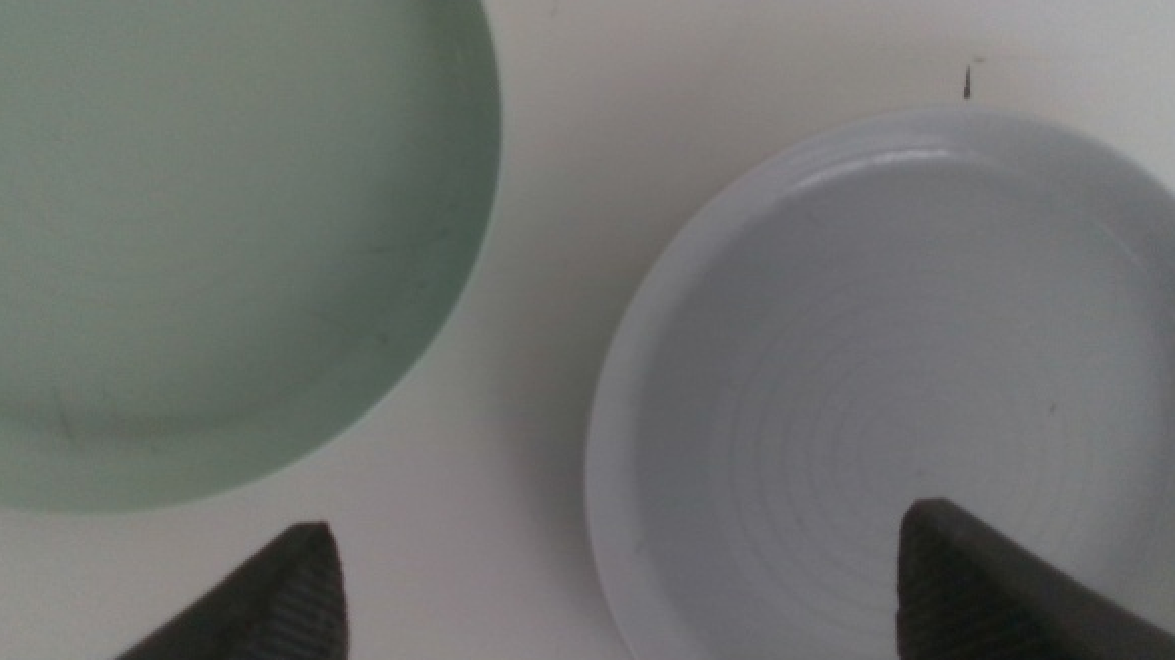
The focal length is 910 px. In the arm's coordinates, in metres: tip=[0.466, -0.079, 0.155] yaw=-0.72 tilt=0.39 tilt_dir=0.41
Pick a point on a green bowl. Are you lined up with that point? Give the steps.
Green bowl: pixel (178, 222)
Where the gripper would land: (539, 457)
Error right in the picture ≈ -0.088 m
Error up in the picture ≈ 0.062 m
Picture right, in the arm's axes = (cos(yaw), sin(yaw)) = (cos(-0.72), sin(-0.72)) = (0.752, -0.659)
Picture up, in the arm's axes = (-sin(yaw), cos(yaw)) = (0.659, 0.752)
Move = error right × picture right + error up × picture up = -0.088 × (0.752, -0.659) + 0.062 × (0.659, 0.752) = (-0.025, 0.105) m
Goal = tip + move = (0.466, -0.079) + (-0.025, 0.105) = (0.441, 0.026) m
Length of the move = √((-0.025)² + 0.105²) = 0.108 m
Lined up (within 0.02 m)? 0.108 ≥ 0.02, so no
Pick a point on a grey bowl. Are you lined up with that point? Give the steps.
Grey bowl: pixel (922, 403)
Where the gripper would land: (539, 457)
Error right in the picture ≈ 0.103 m
Error up in the picture ≈ 0.012 m
Picture right, in the arm's axes = (cos(yaw), sin(yaw)) = (cos(-0.72), sin(-0.72)) = (0.752, -0.659)
Picture up, in the arm's axes = (-sin(yaw), cos(yaw)) = (0.659, 0.752)
Move = error right × picture right + error up × picture up = 0.103 × (0.752, -0.659) + 0.012 × (0.659, 0.752) = (0.085, -0.059) m
Goal = tip + move = (0.466, -0.079) + (0.085, -0.059) = (0.551, -0.138) m
Length of the move = √(0.085² + (-0.059)²) = 0.103 m
Lined up (within 0.02 m)? 0.103 ≥ 0.02, so no
